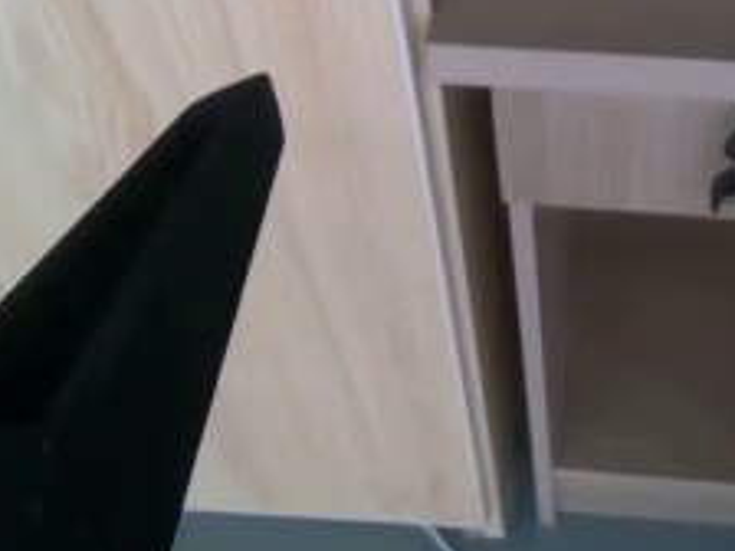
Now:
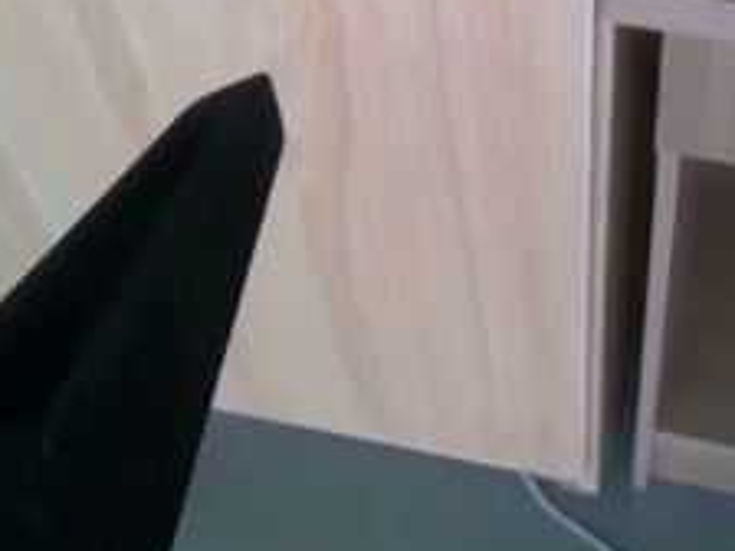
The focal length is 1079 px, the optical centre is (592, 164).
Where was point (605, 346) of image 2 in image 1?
[486, 396]
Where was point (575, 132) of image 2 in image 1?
[415, 194]
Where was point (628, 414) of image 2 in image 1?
[523, 458]
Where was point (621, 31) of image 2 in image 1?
[447, 90]
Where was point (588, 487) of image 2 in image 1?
[493, 532]
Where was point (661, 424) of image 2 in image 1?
[558, 463]
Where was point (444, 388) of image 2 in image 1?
[326, 457]
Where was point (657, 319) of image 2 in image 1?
[536, 364]
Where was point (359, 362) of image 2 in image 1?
[232, 441]
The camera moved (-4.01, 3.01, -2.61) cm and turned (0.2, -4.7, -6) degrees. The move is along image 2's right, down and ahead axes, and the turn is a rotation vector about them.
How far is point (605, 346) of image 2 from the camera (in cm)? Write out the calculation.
In image 1: (486, 396)
Lens distortion: small
Without the rotation = (486, 396) rotated by (-0.2, 4.7, 6) degrees = (551, 391)
Parallax in x = 551 - 605 = -54 px
Pixels from centre = 551 - 592 = -41 px
Depth = (focal length · move right - pixels from centre · move ahead) / parallax = (1079 · (-4.01) - (-41) · (-2.61)) / (-54) = (-4326.79 - 107.01) / (-54) = -4433.8 / (-54) = 82.1 cm
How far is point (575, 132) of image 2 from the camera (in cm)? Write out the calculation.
In image 1: (415, 194)
Lens distortion: small
Without the rotation = (415, 194) rotated by (-0.2, 4.7, 6) degrees = (502, 184)
Parallax in x = 502 - 575 = -73 px
Pixels from centre = 502 - 592 = -90 px
Depth = (focal length · move right - pixels from centre · move ahead) / parallax = (1079 · (-4.01) - (-90) · (-2.61)) / (-73) = (-4326.79 - 234.9) / (-73) = -4561.69 / (-73) = 62.5 cm
